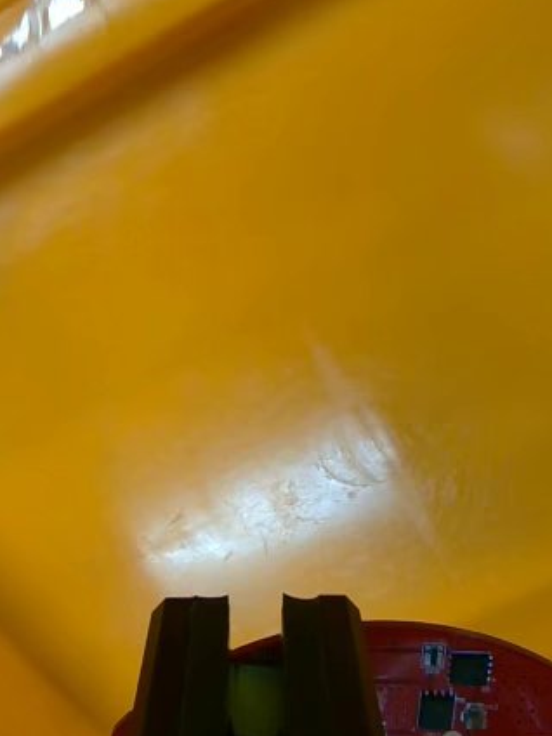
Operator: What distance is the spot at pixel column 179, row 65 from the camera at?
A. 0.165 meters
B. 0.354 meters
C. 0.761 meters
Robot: A. 0.165 meters
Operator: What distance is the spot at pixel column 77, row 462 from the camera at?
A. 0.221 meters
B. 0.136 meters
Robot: A. 0.221 meters
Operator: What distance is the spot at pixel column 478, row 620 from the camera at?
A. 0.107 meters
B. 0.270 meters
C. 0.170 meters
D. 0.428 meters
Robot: B. 0.270 meters
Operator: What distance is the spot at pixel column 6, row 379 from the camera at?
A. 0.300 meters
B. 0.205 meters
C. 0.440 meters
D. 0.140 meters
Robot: B. 0.205 meters
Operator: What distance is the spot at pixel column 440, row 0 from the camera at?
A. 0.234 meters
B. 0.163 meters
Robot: B. 0.163 meters
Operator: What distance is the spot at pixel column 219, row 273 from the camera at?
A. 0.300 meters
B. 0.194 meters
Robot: B. 0.194 meters
